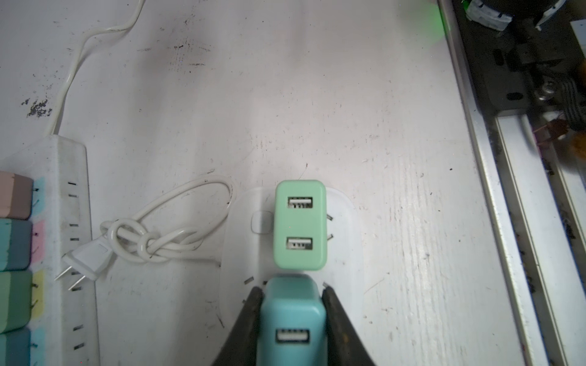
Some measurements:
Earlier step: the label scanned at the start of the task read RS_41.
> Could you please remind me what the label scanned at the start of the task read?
The label scanned at the start of the task read RS_41.
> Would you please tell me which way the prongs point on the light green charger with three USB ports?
The light green charger actually has two USB ports showing, and its prongs point to the right.
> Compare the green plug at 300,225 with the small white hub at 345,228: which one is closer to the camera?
green plug
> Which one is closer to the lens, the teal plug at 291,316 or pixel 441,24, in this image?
teal plug at 291,316
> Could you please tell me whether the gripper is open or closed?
Closed around an object.
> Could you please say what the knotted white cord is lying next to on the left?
The knotted white cord is lying next to a long white power strip.
